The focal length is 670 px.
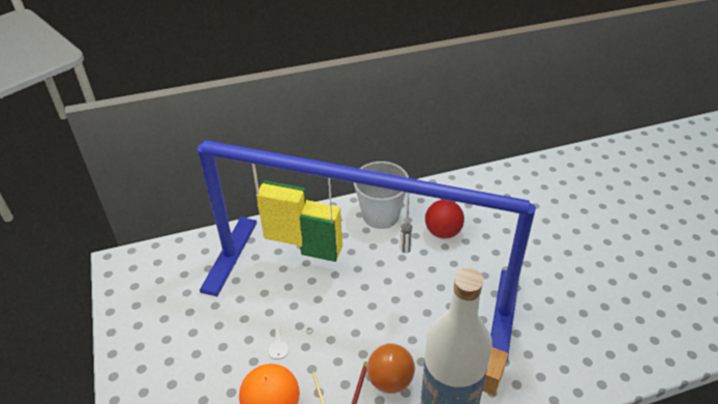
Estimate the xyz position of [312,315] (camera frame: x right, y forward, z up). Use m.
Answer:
(-0.070, 1.027, -0.171)

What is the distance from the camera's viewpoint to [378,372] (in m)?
0.896

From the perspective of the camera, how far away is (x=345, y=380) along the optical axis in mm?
950

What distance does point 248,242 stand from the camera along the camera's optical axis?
3.711 ft

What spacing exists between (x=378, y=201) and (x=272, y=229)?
176 millimetres

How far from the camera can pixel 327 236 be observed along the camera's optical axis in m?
1.002

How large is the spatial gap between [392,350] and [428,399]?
9.8 cm

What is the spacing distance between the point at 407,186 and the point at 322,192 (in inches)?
27.10

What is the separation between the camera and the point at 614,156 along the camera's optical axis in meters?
1.266

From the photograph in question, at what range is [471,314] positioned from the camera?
0.712 meters

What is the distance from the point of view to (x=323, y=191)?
1544 mm

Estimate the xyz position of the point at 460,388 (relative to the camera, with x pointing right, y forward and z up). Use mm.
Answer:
(118, 776, -215)

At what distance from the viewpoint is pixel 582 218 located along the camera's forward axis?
3.793 feet

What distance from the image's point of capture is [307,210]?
0.995m

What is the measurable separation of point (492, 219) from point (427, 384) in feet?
1.391

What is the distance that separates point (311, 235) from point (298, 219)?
0.037 metres

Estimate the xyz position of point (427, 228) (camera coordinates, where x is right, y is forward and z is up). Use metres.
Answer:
(0.114, 1.110, -0.044)

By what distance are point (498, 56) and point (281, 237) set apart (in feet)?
2.213
